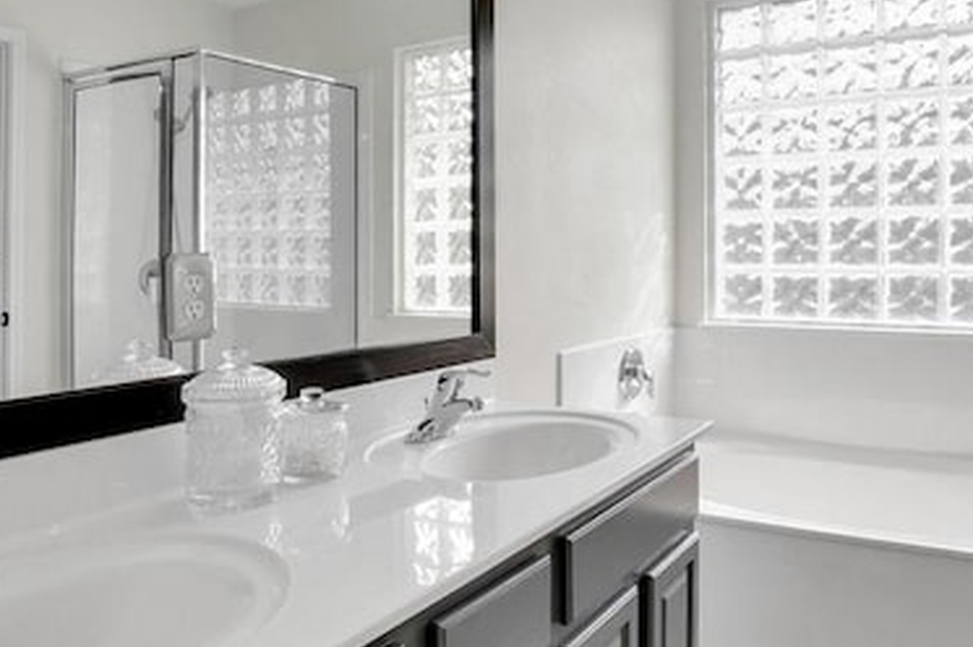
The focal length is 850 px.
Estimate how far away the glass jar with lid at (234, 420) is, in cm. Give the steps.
Endpoints: (233, 350), (233, 508)
Physical size ≈ 21.9 cm
Apparent size = 508 − 350 = 158 px
Depth = focal length × physical size / apparent size = 850 × 21.9 / 158 = 117.8 cm
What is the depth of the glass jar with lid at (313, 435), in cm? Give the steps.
Endpoints: (313, 387), (313, 482)
Physical size ≈ 14.6 cm
Apparent size = 482 − 387 = 95 px
Depth = focal length × physical size / apparent size = 850 × 14.6 / 95 = 130.6 cm
